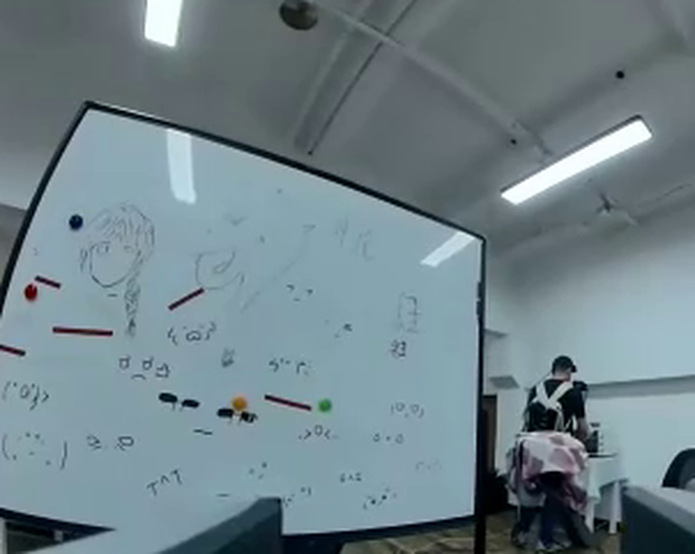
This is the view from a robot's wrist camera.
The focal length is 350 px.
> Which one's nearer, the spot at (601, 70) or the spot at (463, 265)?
the spot at (463, 265)
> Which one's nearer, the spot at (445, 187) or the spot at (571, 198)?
the spot at (571, 198)
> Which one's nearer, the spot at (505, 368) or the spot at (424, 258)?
the spot at (424, 258)
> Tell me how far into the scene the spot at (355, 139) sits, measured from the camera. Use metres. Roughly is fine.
about 3.4 meters
